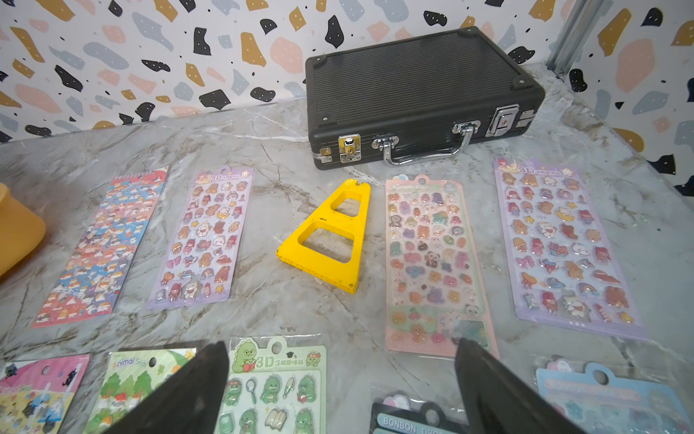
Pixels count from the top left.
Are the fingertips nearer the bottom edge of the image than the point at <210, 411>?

No.

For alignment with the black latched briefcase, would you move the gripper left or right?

Right.

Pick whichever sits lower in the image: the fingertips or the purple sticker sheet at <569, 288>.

The fingertips.

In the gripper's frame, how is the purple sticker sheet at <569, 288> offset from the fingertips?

Right: 21.3 cm, down: 7.1 cm and forward: 11.5 cm.

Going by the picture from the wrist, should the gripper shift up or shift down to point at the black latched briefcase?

Up.

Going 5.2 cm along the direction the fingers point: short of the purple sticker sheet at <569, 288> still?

Yes.

